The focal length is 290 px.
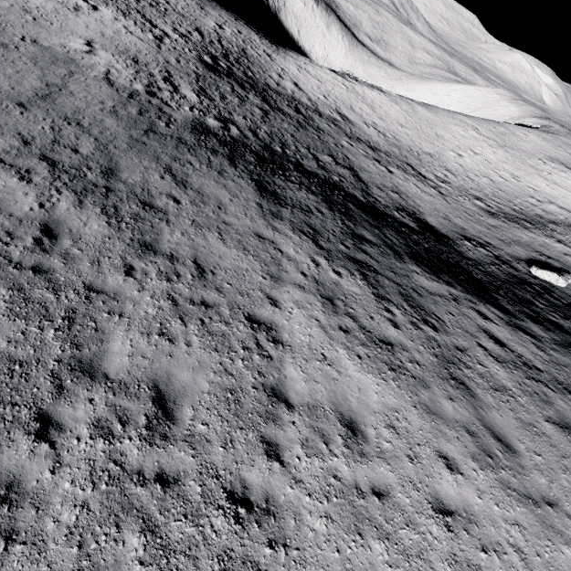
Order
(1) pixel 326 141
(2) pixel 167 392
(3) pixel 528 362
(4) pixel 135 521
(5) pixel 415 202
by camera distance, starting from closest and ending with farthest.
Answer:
(4) pixel 135 521 → (2) pixel 167 392 → (3) pixel 528 362 → (5) pixel 415 202 → (1) pixel 326 141

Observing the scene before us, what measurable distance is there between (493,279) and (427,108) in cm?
3778

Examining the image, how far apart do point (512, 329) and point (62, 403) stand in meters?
14.2

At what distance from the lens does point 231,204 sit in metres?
12.1

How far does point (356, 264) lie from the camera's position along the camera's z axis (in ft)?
38.9

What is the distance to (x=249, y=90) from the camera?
81.1ft

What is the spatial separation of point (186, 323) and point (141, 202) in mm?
5375

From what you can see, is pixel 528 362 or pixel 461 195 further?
pixel 461 195

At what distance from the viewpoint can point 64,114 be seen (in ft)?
39.8

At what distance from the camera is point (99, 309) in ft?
23.0

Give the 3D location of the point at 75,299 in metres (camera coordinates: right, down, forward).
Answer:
(-5.04, 0.32, 6.98)

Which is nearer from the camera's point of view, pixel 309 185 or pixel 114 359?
pixel 114 359

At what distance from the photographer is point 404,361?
865 cm

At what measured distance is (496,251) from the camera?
58.7ft

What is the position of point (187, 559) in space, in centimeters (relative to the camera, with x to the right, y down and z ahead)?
(-153, 428, 456)

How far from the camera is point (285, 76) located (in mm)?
31860

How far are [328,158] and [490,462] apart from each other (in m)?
19.7

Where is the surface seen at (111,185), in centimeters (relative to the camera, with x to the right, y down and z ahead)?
(-612, -350, 1021)

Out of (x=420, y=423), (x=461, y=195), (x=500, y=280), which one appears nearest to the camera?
(x=420, y=423)

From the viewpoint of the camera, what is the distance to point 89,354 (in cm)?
624

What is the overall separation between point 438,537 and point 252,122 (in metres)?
22.2

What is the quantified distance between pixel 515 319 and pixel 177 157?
16.1m

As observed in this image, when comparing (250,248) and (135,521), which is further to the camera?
(250,248)
